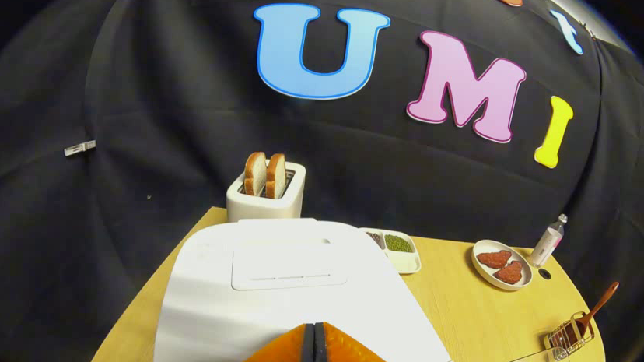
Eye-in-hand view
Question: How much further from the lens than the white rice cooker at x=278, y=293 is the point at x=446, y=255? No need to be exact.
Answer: 381 mm

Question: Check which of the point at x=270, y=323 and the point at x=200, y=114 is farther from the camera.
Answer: the point at x=200, y=114

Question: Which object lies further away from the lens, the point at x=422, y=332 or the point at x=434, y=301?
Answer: the point at x=434, y=301

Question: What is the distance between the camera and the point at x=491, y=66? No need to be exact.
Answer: 507 mm

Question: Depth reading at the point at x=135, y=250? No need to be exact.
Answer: 640 mm

